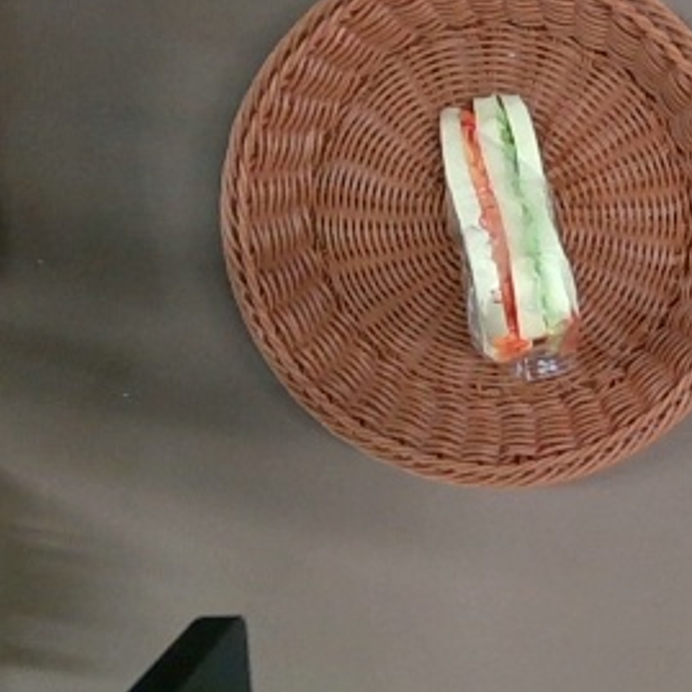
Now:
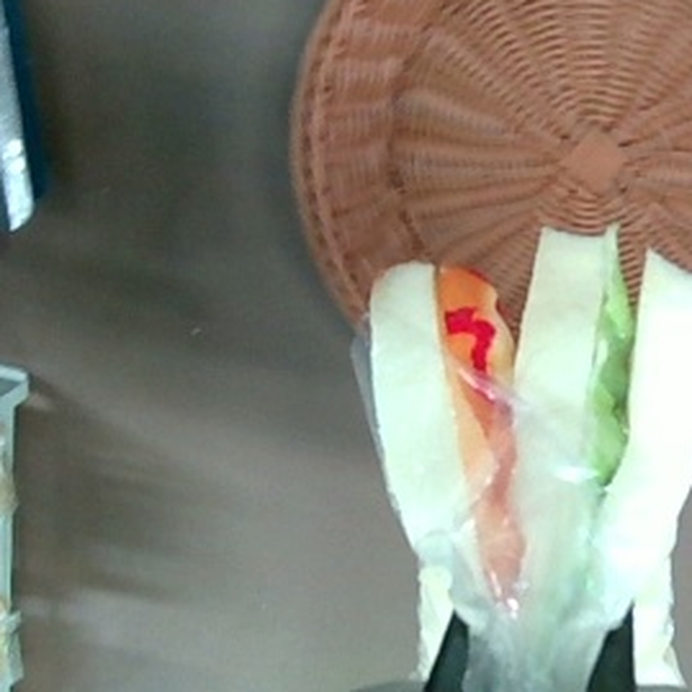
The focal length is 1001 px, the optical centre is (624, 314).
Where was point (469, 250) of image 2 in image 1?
[388, 306]
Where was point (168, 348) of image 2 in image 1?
[96, 413]
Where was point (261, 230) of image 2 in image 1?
[189, 295]
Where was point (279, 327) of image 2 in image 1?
[205, 389]
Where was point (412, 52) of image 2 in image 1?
[332, 126]
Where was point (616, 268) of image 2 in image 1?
moved
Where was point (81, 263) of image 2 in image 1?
[12, 332]
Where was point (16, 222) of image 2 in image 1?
out of view
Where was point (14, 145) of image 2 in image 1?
out of view
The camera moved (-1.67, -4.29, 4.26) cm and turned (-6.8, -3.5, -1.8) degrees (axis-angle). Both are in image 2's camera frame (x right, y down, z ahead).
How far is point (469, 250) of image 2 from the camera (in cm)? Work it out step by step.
Same point in image 1: (388, 306)
Lens distortion: small
With the camera's turn undone = (388, 306) rotated by (6.8, 3.5, 1.8) degrees = (452, 181)
Shift in y = 181 - 250 = -69 px
Pixels from centre = 181 - 314 = -133 px
Depth = (focal length · move down - pixels from centre · move ahead) / shift = (1001 · (-4.29) - (-133) · 4.26) / (-69) = (-4294.29 - (-566.58)) / (-69) = -3727.71 / (-69) = 54.0 cm
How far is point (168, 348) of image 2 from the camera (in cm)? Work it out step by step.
Same point in image 1: (96, 413)
Lens distortion: small
With the camera's turn undone = (96, 413) rotated by (6.8, 3.5, 1.8) degrees = (173, 278)
Shift in y = 278 - 348 = -70 px
Pixels from centre = 278 - 314 = -36 px
Depth = (focal length · move down - pixels from centre · move ahead) / shift = (1001 · (-4.29) - (-36) · 4.26) / (-70) = (-4294.29 - (-153.36)) / (-70) = -4140.93 / (-70) = 59.2 cm
